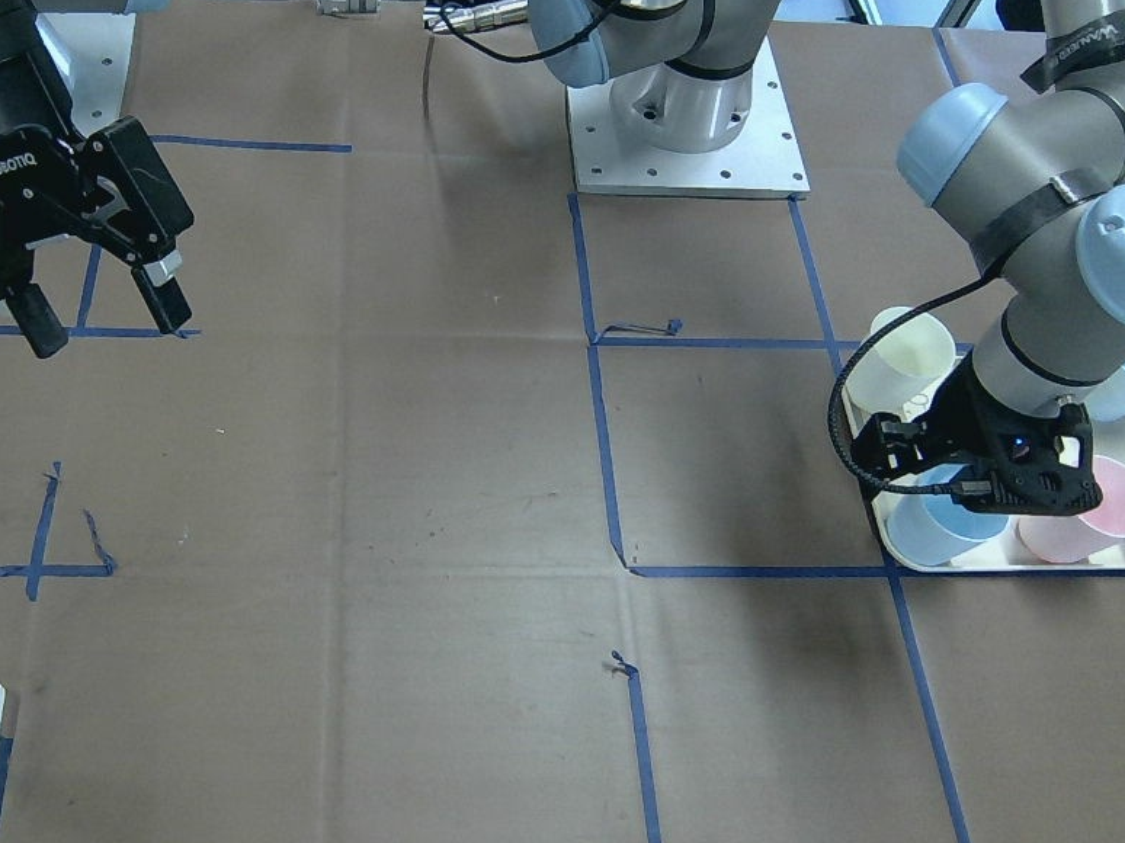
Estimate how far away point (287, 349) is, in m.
0.959
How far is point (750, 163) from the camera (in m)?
1.092
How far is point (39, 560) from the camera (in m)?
0.847
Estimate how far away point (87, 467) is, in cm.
89.3
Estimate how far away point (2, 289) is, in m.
0.544
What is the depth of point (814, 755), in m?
0.796
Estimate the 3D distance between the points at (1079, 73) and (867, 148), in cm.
47.4
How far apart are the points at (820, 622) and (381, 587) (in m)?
0.370
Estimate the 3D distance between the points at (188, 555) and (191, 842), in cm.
22.7
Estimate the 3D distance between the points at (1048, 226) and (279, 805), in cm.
64.7
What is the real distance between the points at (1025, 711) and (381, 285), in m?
0.672
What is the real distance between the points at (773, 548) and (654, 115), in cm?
49.0
